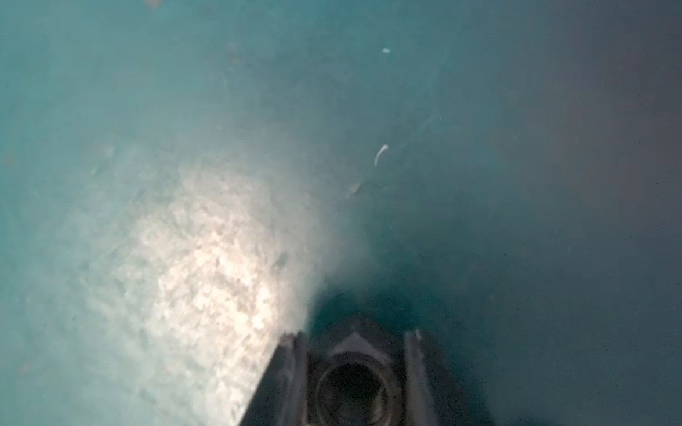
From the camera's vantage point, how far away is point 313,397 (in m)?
0.09

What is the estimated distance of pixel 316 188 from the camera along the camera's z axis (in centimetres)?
10.1

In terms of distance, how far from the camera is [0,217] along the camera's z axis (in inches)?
4.27

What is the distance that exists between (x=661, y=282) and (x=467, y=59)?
2.72 inches

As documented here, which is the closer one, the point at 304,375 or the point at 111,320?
the point at 304,375

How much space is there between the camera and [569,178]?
9.7cm

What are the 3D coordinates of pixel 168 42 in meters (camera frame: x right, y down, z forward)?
(-0.046, -0.043, 0.099)

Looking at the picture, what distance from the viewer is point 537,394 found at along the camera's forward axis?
0.10 meters

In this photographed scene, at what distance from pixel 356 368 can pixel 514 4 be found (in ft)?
0.30

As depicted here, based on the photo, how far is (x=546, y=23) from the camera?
9.2cm

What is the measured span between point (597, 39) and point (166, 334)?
131 millimetres

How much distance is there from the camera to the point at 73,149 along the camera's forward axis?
0.343 ft

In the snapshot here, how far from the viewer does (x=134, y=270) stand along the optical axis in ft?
0.35

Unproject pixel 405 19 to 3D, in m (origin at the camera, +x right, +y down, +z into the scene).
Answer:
(0.017, -0.046, 0.094)

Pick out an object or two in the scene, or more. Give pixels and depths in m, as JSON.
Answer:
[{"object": "nut", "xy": [354, 398], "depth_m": 0.098}]

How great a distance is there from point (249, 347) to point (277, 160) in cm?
4.6
